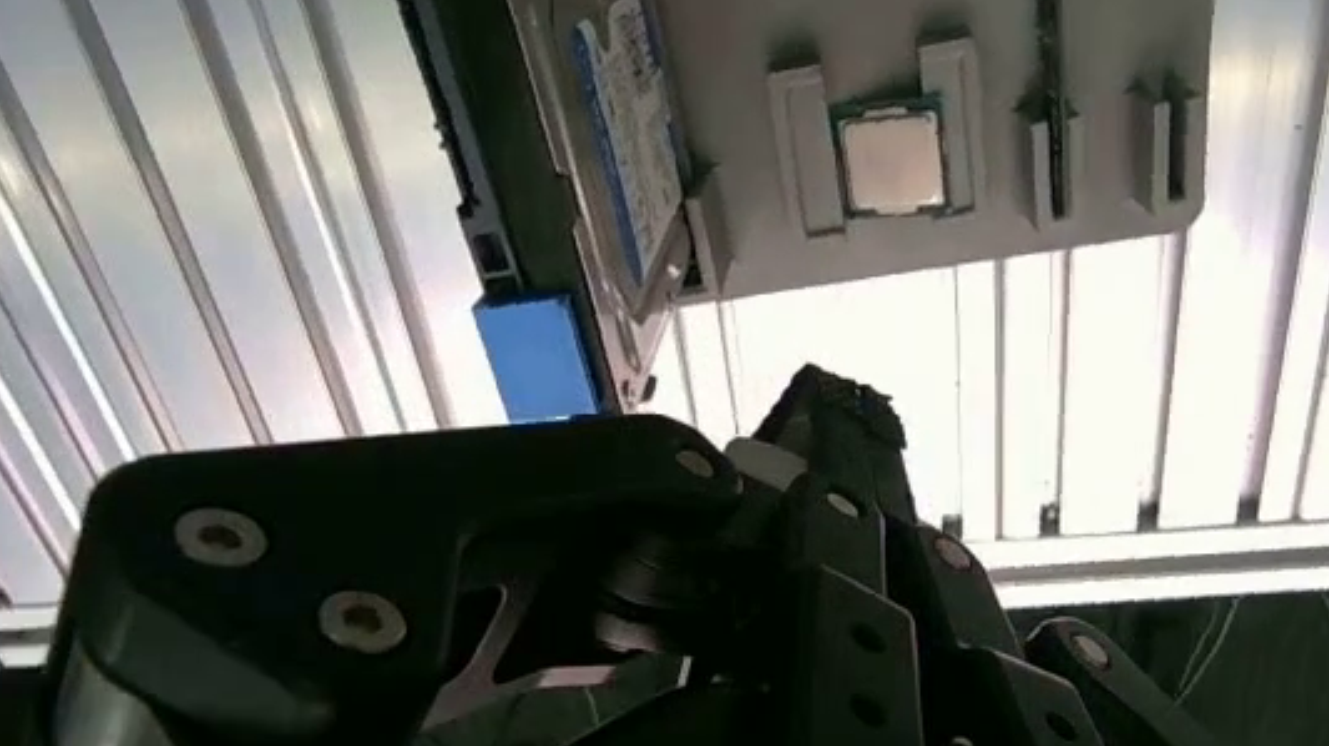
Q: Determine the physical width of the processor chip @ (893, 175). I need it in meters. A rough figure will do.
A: roughly 0.03 m
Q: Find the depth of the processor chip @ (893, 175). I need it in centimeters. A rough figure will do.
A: roughly 32 cm
